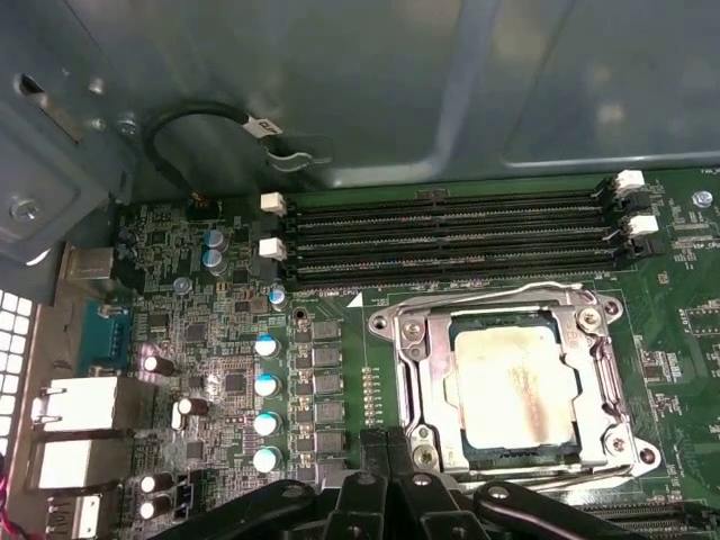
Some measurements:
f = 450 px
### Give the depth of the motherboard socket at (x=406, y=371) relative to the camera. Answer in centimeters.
17.1 cm

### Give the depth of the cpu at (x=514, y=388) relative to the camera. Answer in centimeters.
16.3 cm

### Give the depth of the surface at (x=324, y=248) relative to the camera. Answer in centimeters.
18.9 cm

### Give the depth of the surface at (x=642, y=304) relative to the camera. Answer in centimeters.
18.0 cm

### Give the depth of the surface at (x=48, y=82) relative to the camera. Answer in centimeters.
12.0 cm

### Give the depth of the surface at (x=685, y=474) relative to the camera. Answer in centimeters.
16.0 cm

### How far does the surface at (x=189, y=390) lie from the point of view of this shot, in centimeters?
17.4 cm

